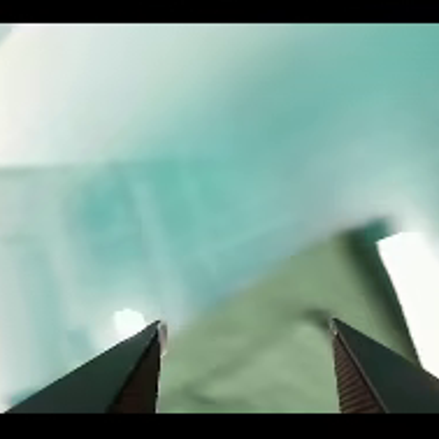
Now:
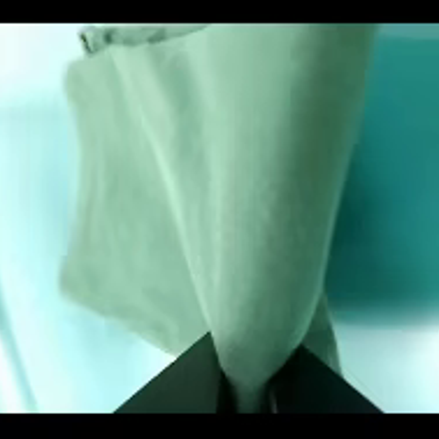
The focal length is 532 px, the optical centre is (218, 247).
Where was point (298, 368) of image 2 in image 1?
on the gripper
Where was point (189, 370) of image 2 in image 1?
on the gripper
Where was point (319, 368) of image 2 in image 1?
on the gripper
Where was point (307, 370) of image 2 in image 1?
on the gripper
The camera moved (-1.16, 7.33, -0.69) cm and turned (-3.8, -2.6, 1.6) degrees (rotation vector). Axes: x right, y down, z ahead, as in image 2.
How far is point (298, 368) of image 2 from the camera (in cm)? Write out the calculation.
In image 1: it moves with the camera, so can't triangulate
Estimated depth ≈ 15.0 cm
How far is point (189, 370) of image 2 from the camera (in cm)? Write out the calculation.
In image 1: it moves with the camera, so can't triangulate
Estimated depth ≈ 15.0 cm
